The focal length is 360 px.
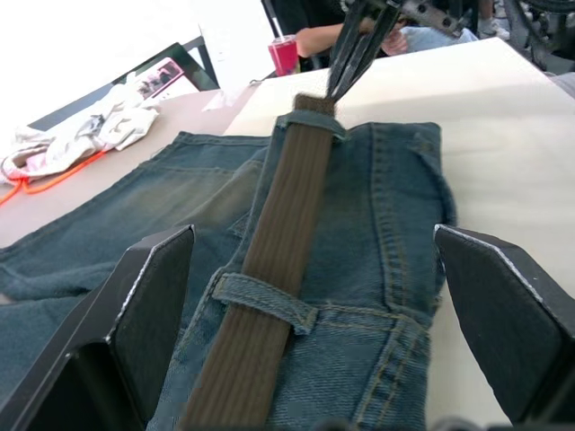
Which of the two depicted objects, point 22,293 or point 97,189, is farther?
point 97,189

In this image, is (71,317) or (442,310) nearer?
(71,317)

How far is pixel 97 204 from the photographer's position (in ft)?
1.255

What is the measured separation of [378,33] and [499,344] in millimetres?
243

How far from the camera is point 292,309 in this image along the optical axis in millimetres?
162

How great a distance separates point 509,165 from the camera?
27.3 cm

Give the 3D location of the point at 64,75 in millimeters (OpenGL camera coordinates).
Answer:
(-557, 346, -875)

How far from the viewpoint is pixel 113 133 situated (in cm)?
53.1

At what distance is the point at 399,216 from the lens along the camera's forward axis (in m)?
0.219

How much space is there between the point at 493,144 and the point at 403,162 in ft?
0.317

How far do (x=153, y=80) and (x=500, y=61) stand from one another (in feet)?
2.652

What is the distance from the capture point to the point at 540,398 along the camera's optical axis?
6.1 centimetres

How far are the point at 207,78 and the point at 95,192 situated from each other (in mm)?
808

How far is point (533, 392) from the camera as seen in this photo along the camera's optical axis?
0.206ft

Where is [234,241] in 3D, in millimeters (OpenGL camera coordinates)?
(-38, -19, -256)

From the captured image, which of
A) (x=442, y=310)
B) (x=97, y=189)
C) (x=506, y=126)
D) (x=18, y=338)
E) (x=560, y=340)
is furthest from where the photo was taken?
(x=97, y=189)

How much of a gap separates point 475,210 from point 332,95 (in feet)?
0.443

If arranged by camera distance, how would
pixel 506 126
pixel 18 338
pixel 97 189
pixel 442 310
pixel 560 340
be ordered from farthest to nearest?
pixel 97 189, pixel 506 126, pixel 18 338, pixel 442 310, pixel 560 340

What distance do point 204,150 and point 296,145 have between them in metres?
0.233

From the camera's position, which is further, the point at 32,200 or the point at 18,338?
the point at 32,200

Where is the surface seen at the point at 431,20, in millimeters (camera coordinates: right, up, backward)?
(95, 127, -229)

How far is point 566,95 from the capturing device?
338 mm

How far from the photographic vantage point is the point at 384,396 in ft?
0.443
